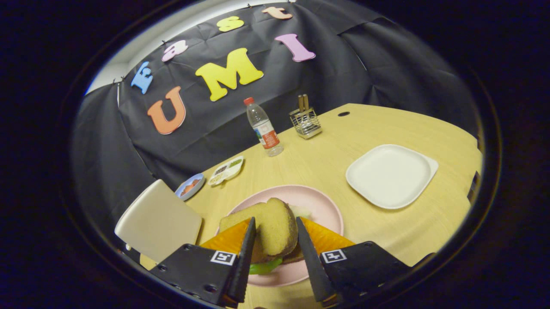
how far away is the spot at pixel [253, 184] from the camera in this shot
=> Looks like 14 inches.
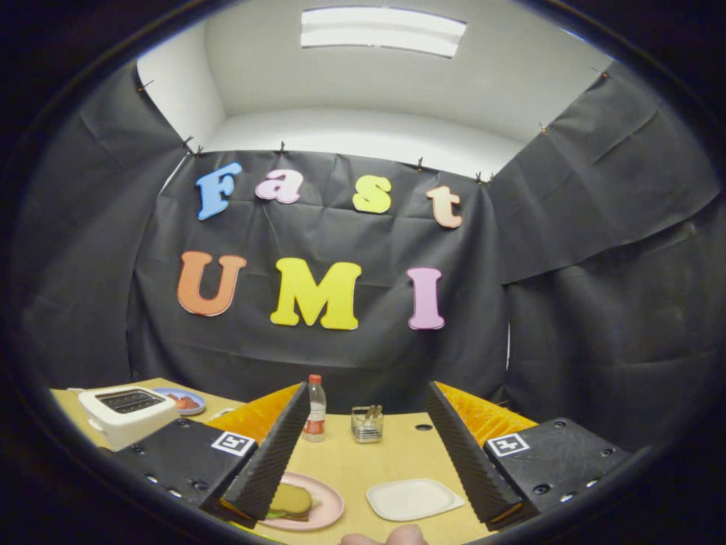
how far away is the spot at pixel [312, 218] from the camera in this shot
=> Looks like 42 inches.
